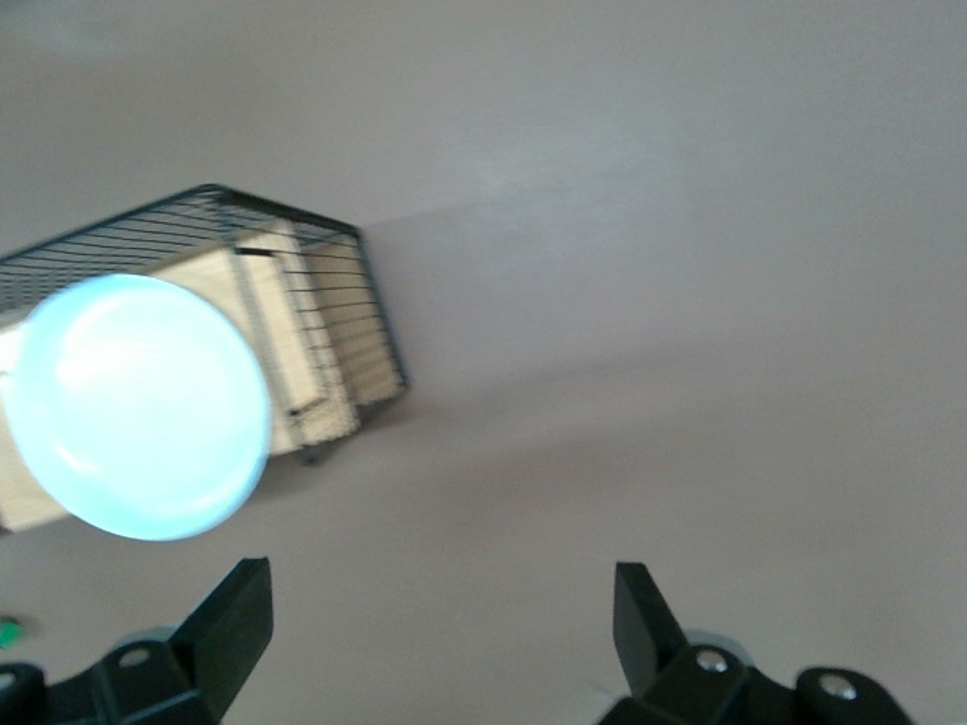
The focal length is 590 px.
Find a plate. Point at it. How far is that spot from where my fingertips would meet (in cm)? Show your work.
Where the fingertips would meet: at (448, 577), depth: about 16.4 cm
Plate: at (144, 407), depth: about 38.9 cm
Forward = object depth - fingertip depth = 38.9 - 16.4 = 22.5 cm
Right of the fingertips: about -21.9 cm
Down from the fingertips: about -3.1 cm
Total distance = sqrt(forward^2 + right^2 + down^2) = sqrt(22.5^2 + (-21.9)^2 + (-3.1)^2) = 31.6 cm
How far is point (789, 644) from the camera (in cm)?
56.4
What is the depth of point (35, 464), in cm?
38.7
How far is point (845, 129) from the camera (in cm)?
49.0
